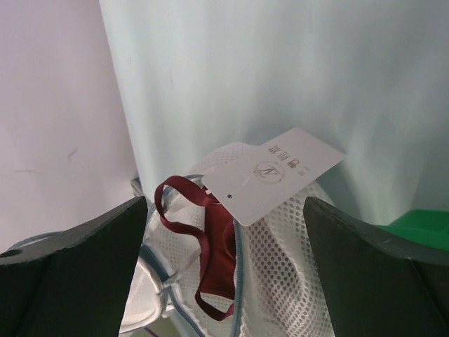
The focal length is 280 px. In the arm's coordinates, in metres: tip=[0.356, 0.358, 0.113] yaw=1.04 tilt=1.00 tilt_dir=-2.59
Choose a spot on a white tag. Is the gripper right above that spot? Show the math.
White tag: at (253, 184)
Spot straight below the gripper: (294, 167)
Offset right in the picture ≈ -0.006 m
Offset up in the picture ≈ -0.006 m
Picture right, in the arm's axes = (cos(yaw), sin(yaw)) = (cos(1.04), sin(1.04)) = (0.506, 0.862)
Picture up, in the arm's axes = (-sin(yaw), cos(yaw)) = (-0.862, 0.506)
Move = offset right · picture right + offset up · picture up = -0.006 · (0.506, 0.862) + (-0.006) · (-0.862, 0.506) = (0.002, -0.008) m
Target = tip + move = (0.356, 0.358) + (0.002, -0.008) = (0.358, 0.350) m
Length of the move = √(0.002² + (-0.008)²) = 0.008 m
Lined up (within 0.02 m)? 0.008 < 0.02, so yes
